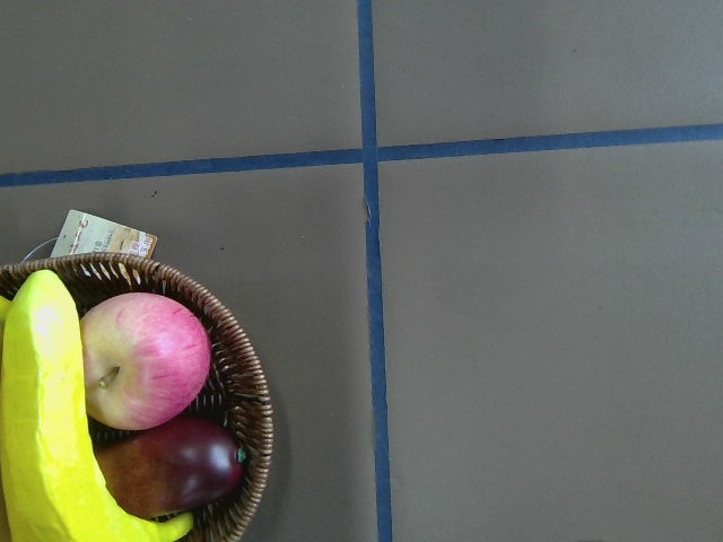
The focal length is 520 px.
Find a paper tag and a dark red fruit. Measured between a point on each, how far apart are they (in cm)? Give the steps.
Paper tag: pixel (105, 239), depth: about 38.0 cm
Dark red fruit: pixel (171, 475), depth: about 31.6 cm
Difference in the image plane: about 16.3 cm
Depth difference = 38.0 - 31.6 = 6.4 cm
Distance = sqrt(difference in the image plane^2 + depth difference^2) = sqrt(16.3^2 + 6.4^2) = 17.5 cm
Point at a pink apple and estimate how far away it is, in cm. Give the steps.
Position in the image: (141, 359)
Opposite edges: (143, 293), (152, 427)
Size in pixels = sqrt((152 - 143)^2 + (427 - 293)^2) = 134 px
Actual size: about 8.0 cm
Distance = focal length * actual size / size in pixels = 520 * 8.0 / 134 = 31.0 cm
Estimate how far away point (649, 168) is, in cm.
34.6
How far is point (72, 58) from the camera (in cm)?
39.0
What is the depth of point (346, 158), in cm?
36.8
